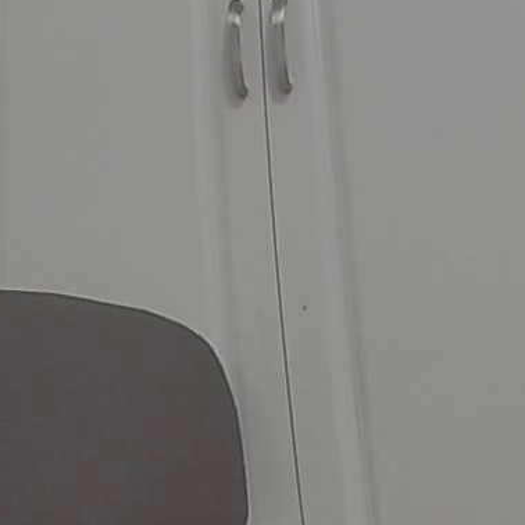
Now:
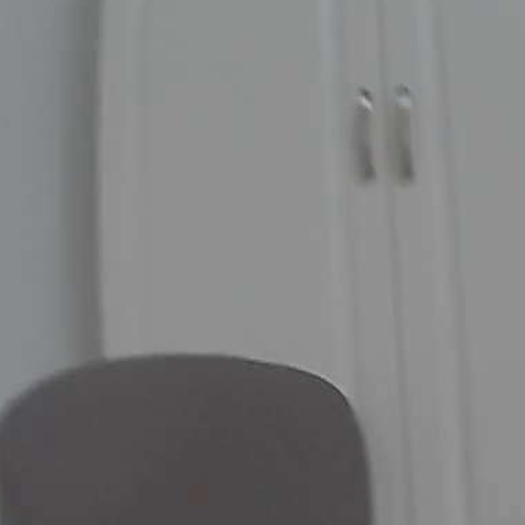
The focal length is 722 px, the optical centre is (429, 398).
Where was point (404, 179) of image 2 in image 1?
[282, 94]
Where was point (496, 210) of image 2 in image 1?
[387, 121]
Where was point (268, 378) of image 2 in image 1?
[110, 319]
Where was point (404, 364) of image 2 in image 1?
[286, 307]
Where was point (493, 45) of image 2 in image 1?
out of view
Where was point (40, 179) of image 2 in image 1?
out of view
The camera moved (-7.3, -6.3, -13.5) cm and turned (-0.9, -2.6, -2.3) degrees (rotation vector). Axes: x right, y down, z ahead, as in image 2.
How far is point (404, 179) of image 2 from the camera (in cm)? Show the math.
Same point in image 1: (282, 94)
Lens distortion: too large to triangulate
Depth ≈ 80.6 cm
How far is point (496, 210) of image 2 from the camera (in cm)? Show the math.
Same point in image 1: (387, 121)
Lens distortion: too large to triangulate
Depth ≈ 78.9 cm
